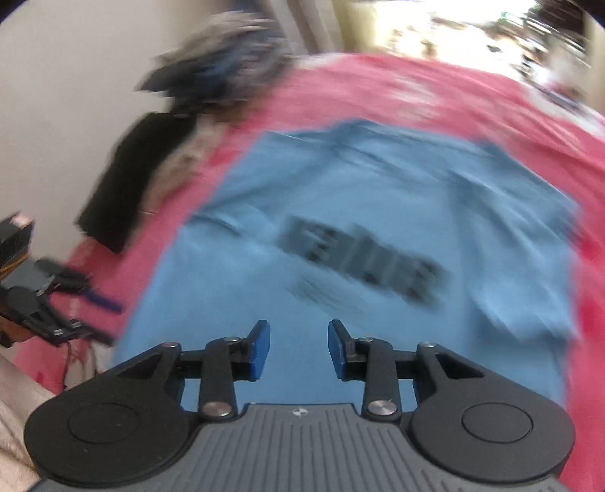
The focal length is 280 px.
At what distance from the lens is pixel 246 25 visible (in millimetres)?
409

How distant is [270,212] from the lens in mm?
337

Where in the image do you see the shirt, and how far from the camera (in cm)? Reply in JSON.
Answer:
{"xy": [359, 211], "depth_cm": 30.3}

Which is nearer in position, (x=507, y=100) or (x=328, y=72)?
(x=507, y=100)

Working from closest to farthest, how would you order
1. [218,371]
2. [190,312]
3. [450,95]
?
1. [218,371]
2. [190,312]
3. [450,95]

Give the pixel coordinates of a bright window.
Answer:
(434, 22)

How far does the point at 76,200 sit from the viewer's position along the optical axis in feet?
3.10

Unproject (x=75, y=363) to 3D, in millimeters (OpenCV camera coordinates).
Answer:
(-364, 165, 323)

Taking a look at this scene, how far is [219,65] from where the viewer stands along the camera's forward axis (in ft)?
1.33

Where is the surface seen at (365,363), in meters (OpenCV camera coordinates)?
(0.022, 0.036, 0.092)

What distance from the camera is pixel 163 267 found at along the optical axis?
34.0cm

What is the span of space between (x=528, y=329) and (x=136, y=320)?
429 mm

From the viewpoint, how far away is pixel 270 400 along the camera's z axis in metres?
0.22

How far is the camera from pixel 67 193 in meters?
0.90

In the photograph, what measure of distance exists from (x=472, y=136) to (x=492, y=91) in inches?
6.68

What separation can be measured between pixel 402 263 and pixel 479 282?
0.256 feet

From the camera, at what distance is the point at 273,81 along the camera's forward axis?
0.52 meters

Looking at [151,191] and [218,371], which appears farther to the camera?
[151,191]

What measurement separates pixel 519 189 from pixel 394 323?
0.23 m
